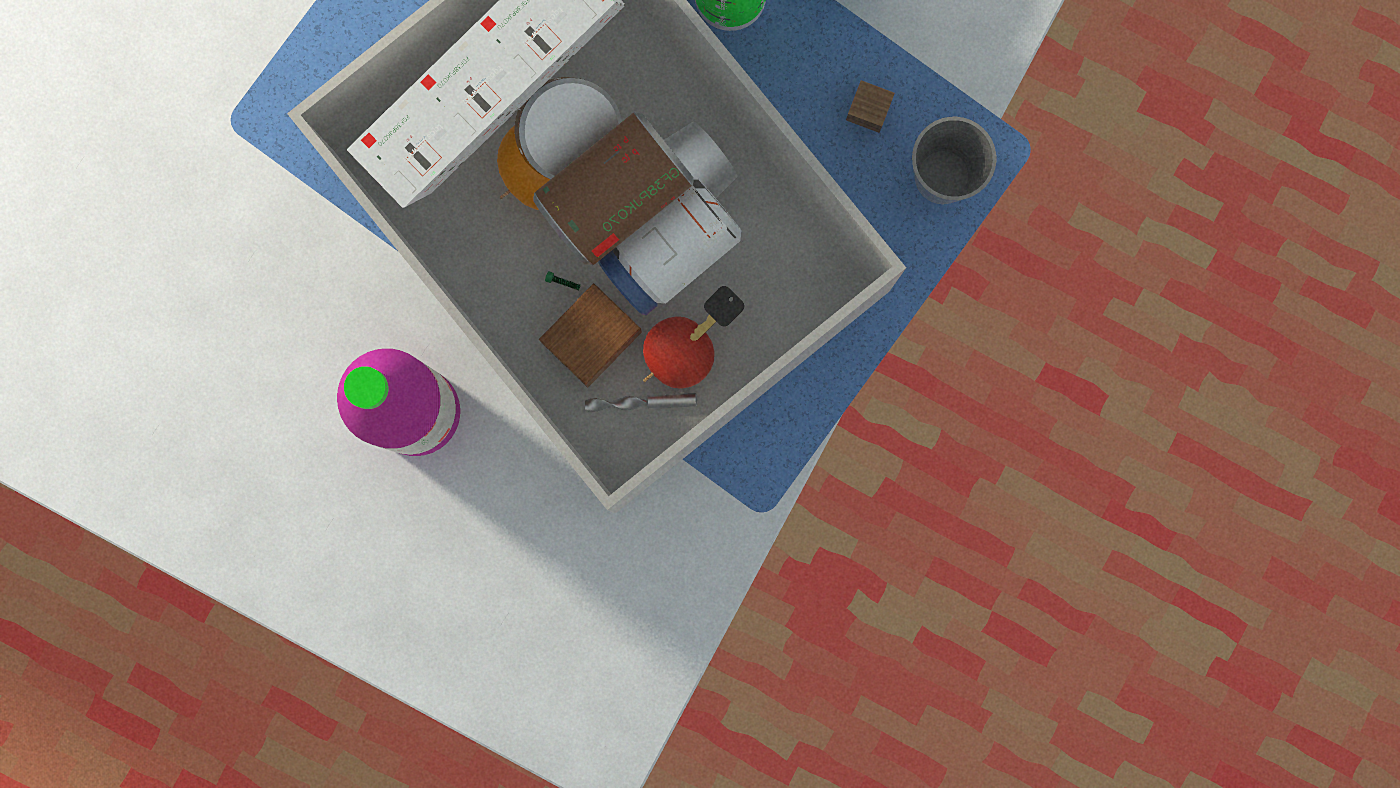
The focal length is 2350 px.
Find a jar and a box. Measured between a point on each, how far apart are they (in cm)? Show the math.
Jar: at (671, 249), depth ≈ 186.3 cm
Box: at (474, 91), depth ≈ 173.1 cm
Gap across the image ≈ 18.0 cm
Depth gap = 186.3 - 173.1 = 13.2 cm
Distance = √(gap across the image² + depth gap²) = √(18.0² + 13.2²) = 22.3 cm
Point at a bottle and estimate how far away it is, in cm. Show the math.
Pixel: (398, 403)
Opposite edges: (374, 444), (422, 363)
Apparent span = √((422 - 374)² + (444 - 363)²) = 94 px
Actual span ≈ 7.2 cm
Depth = focal length × actual span / apparent span = 2350 × 7.2 / 94 = 180.0 cm
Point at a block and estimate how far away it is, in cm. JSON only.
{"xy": [870, 106], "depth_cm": 198.1}
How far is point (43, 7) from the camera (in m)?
2.019
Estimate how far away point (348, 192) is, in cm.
200.8
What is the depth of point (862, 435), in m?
2.894
